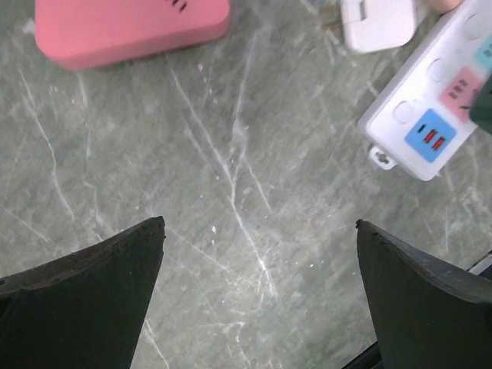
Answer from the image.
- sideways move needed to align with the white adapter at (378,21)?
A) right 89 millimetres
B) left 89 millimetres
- A
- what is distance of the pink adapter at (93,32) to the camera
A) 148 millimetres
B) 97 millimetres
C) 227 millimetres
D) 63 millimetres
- C
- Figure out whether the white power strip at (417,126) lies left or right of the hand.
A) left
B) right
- B
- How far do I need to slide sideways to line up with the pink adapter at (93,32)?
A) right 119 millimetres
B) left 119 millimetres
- B
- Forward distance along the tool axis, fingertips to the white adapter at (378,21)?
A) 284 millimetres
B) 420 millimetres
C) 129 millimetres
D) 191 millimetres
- D
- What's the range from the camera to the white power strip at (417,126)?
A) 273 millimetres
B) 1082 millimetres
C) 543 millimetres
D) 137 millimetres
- A
